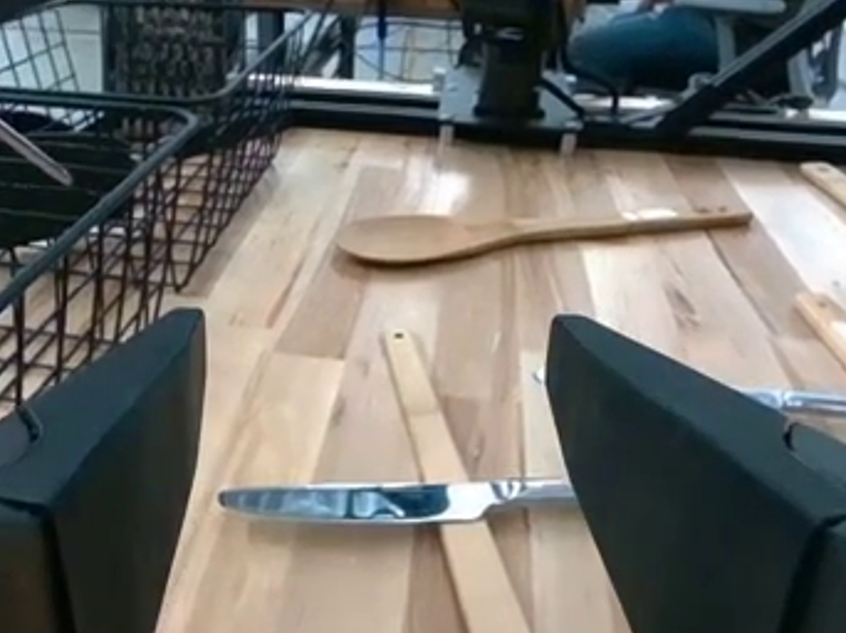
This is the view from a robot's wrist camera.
If you numbered the wooden handle at (488,602) and the knife at (322,503) from right to left, which would get number 1: the knife at (322,503) or the wooden handle at (488,602)?
Answer: the wooden handle
Looking from the camera, should the label 'the wooden handle at (488,602) is on the right of the knife at (322,503)' be rejected?
Answer: no
Working up from the photo's lower edge, would the wooden handle at (488,602) be met sooner than the knife at (322,503)?
Answer: yes
